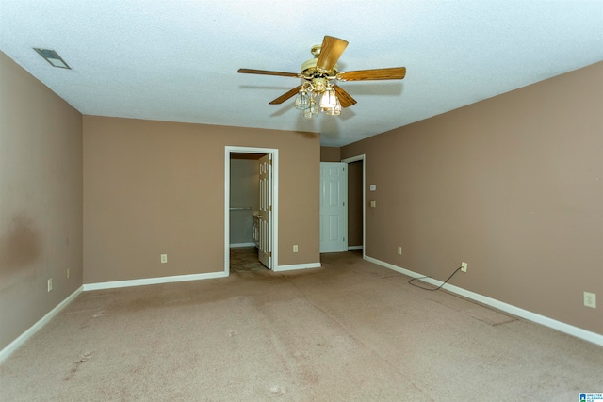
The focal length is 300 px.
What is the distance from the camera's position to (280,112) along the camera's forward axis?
392 cm

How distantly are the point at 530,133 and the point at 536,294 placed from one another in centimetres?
158

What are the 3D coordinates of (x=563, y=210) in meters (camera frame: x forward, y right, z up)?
(2.70, 2.38, -0.09)

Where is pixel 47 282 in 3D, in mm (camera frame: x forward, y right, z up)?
(2979, -2545, -821)

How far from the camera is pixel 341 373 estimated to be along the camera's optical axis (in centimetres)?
207

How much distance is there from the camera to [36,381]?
199 cm

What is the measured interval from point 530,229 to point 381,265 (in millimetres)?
2555

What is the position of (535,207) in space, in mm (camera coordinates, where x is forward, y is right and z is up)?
(2918, 2299, -65)

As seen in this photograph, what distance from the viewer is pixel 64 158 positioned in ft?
11.1

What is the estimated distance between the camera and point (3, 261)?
7.43 feet

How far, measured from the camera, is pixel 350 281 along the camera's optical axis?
14.2 feet

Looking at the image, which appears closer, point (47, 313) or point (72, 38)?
point (72, 38)

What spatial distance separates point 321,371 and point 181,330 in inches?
55.4

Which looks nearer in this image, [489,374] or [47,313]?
[489,374]

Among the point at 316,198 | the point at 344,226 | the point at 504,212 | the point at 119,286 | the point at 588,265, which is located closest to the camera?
the point at 588,265

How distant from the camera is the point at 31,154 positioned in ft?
8.74

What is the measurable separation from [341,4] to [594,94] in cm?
235

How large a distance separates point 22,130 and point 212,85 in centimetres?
164

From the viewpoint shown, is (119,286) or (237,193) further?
(237,193)

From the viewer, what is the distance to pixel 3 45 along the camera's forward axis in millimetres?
2160

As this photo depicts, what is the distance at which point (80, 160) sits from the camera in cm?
388

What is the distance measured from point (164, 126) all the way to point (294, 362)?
366cm

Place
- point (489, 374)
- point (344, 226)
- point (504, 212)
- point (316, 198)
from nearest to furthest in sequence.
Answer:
point (489, 374)
point (504, 212)
point (316, 198)
point (344, 226)
